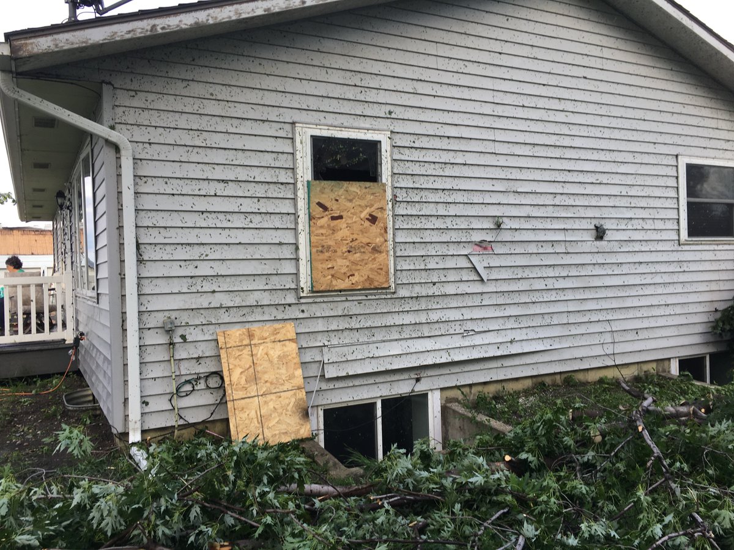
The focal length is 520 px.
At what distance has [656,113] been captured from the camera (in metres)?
7.30

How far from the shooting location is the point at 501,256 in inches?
242

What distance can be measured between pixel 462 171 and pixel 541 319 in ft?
6.87

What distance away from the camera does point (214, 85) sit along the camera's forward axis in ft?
15.6

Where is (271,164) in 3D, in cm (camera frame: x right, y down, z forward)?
(-90, -105, 495)

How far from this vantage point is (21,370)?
780 centimetres

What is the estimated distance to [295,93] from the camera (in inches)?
199

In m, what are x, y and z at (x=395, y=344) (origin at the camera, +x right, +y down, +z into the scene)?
(0.30, 0.74, 5.50)

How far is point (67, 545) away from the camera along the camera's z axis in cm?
207

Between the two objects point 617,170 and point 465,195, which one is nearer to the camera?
point 465,195

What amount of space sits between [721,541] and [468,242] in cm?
388

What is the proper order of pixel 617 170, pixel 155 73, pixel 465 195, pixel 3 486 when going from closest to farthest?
pixel 3 486, pixel 155 73, pixel 465 195, pixel 617 170

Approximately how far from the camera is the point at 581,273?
22.0 ft

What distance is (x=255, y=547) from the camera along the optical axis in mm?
2264

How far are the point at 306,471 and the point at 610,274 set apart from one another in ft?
18.3

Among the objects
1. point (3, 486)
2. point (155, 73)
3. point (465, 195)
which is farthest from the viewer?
point (465, 195)

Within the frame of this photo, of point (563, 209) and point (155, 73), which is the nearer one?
point (155, 73)

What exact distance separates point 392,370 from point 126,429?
2.56 metres

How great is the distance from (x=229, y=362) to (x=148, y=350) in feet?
2.24

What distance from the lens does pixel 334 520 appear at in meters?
2.40

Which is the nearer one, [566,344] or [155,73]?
[155,73]

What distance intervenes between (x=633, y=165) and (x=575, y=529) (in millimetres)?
5961

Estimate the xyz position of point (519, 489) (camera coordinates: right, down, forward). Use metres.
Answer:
(0.78, 1.10, 2.67)
